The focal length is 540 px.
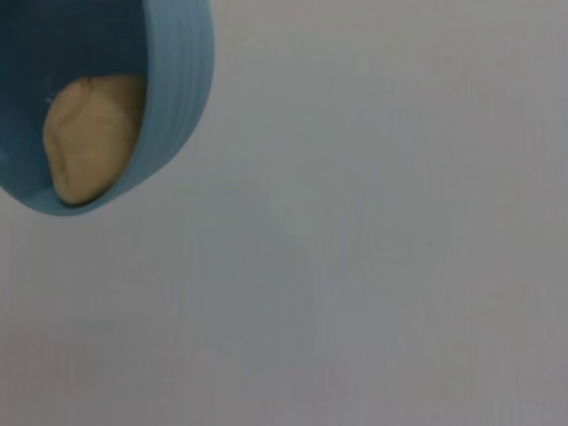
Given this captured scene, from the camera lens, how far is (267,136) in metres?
0.454

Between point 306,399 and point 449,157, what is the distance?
0.227 meters

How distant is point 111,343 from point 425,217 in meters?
0.278

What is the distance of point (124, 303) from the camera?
44.9 cm

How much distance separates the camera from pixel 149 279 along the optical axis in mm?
449

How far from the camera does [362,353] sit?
43.1 centimetres

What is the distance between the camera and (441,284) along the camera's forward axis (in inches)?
16.99

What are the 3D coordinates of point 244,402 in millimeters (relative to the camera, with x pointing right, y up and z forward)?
(-37, -152, 436)

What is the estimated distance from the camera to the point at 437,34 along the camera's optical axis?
1.484 feet

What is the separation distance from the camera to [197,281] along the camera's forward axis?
1.465ft

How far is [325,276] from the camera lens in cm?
43.8

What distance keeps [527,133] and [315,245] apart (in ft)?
0.636

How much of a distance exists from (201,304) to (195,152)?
12.9 cm

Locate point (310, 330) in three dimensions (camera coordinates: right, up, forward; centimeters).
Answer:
(1.6, -9.4, 43.6)

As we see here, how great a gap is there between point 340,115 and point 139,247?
20.1 centimetres

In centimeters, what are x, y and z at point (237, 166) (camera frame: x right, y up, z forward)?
(-4.5, 4.0, 45.4)

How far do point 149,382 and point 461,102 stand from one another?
0.344 metres

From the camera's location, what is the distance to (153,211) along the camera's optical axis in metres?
0.455
